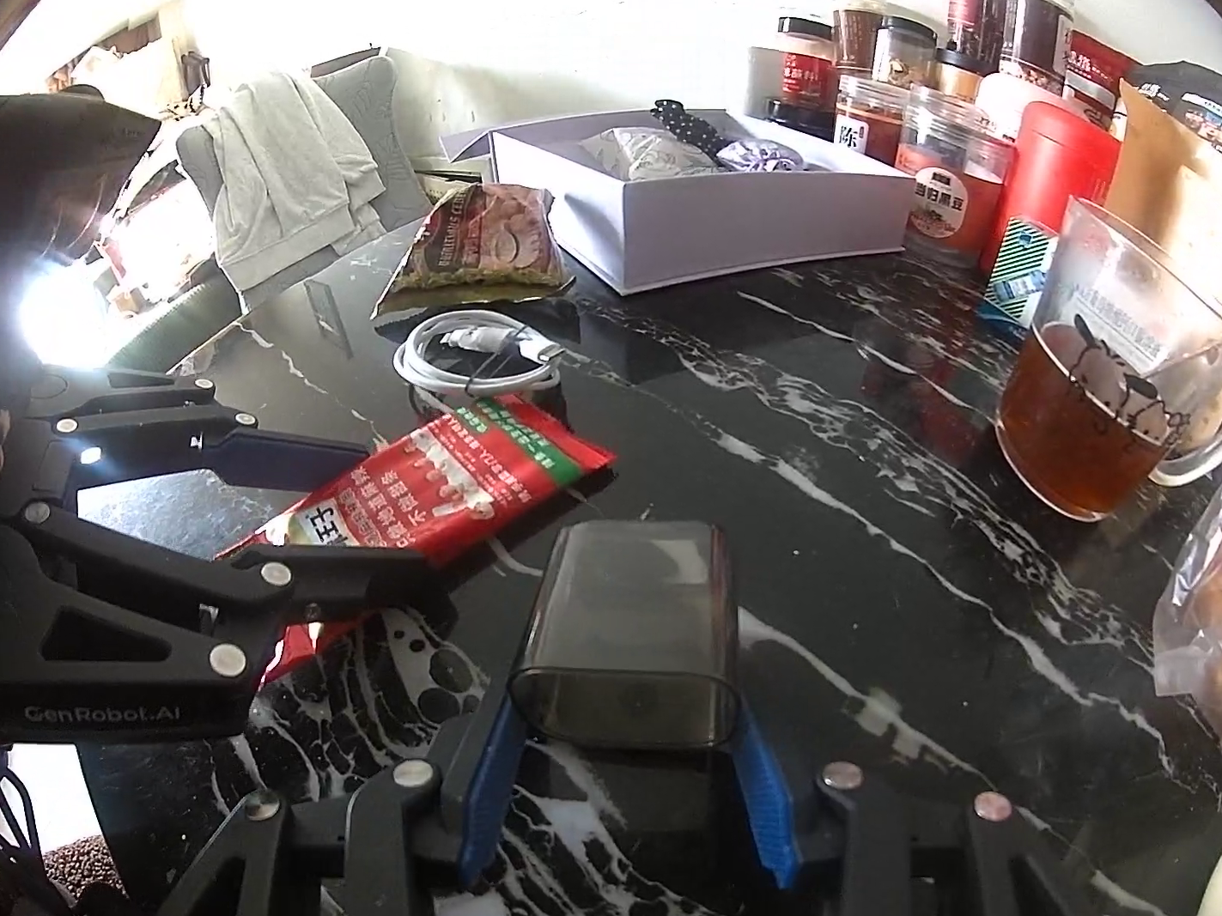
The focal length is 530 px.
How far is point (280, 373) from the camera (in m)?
0.228
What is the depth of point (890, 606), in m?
0.142
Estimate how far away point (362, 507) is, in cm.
15.1
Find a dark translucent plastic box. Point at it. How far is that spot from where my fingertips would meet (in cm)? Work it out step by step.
Where the fingertips would meet: at (630, 673), depth ≈ 12.9 cm
Dark translucent plastic box: at (637, 610), depth ≈ 10.3 cm
Forward = object depth - fingertip depth = 10.3 - 12.9 = -2.6 cm
Right of the fingertips ≈ 0.1 cm
Down from the fingertips ≈ -2.0 cm
Straight-line distance = sqrt(forward^2 + right^2 + down^2) = sqrt((-2.6)^2 + 0.1^2 + (-2.0)^2) = 3.3 cm
